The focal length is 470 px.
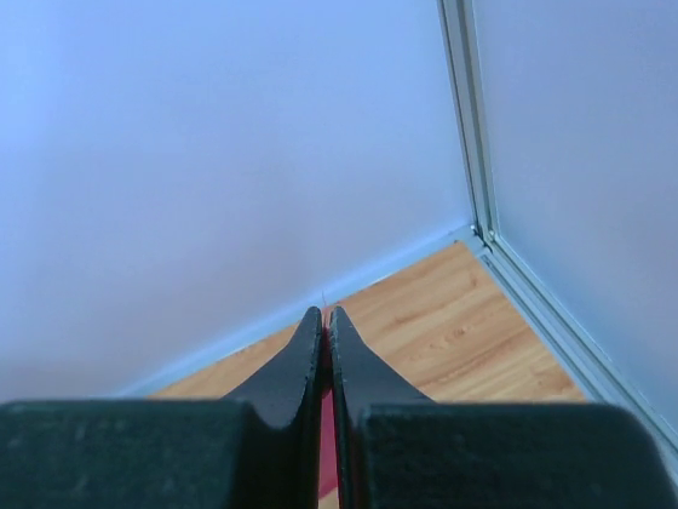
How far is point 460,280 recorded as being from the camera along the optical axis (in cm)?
72.6

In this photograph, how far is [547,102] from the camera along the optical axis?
495 mm

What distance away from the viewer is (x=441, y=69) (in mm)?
604

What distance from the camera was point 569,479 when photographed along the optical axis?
3.1 cm

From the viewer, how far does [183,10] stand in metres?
0.468

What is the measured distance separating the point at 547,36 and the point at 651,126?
0.443 feet

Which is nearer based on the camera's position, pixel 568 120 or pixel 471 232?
pixel 568 120

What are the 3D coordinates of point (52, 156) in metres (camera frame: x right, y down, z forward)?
(-0.321, -0.109, 0.516)

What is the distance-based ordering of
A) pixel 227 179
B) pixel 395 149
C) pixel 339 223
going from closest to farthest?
pixel 227 179 < pixel 395 149 < pixel 339 223

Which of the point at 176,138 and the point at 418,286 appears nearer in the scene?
the point at 176,138

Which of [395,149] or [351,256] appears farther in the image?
[351,256]

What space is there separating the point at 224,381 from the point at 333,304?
0.214 m

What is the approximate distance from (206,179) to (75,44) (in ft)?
0.662

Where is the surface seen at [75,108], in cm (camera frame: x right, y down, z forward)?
(-28.2, -15.6, 49.3)

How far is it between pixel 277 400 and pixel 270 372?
0.58 inches

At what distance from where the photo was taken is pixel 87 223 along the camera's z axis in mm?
581

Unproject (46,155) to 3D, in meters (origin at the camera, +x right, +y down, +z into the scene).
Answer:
(-0.326, -0.110, 0.513)

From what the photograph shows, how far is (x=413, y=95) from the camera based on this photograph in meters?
0.614

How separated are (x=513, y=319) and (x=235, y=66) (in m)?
0.489

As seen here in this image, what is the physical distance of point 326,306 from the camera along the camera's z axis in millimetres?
781

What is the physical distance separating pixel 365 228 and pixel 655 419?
0.452 meters

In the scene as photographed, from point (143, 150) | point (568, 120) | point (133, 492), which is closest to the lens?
point (133, 492)

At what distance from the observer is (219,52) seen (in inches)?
19.89
